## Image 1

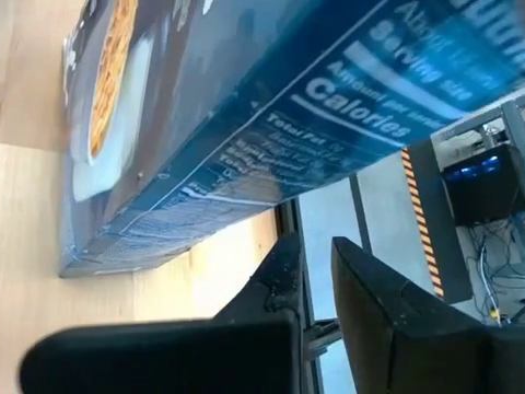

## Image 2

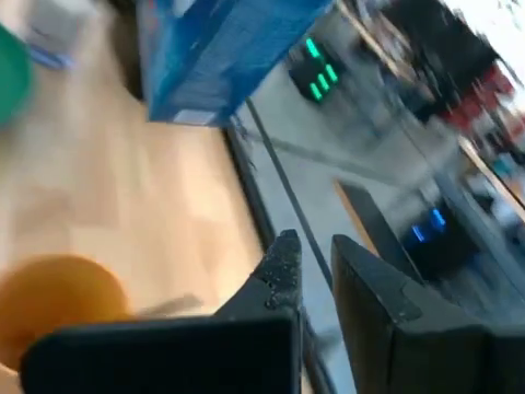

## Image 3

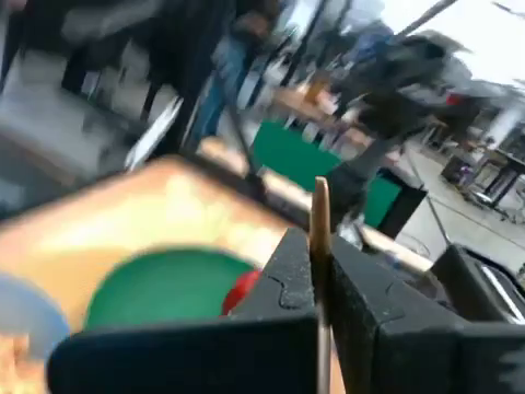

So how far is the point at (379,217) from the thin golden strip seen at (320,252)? It comes to 1894 millimetres.
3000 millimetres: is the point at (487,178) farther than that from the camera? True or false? true
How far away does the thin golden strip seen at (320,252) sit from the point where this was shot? It's about 92 millimetres away.
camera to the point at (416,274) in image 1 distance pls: The depth is 2026 millimetres.
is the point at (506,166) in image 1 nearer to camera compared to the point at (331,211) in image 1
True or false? false
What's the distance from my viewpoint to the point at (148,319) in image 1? That's 277 millimetres.
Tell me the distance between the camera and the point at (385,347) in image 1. It's 63 millimetres away.
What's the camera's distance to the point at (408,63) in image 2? Depth: 3179 millimetres.
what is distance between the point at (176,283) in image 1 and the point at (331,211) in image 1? Somewhere around 1521 millimetres.
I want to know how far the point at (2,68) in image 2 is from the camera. Depth: 410 millimetres.
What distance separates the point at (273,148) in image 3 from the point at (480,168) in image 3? Straight line: 3568 millimetres.
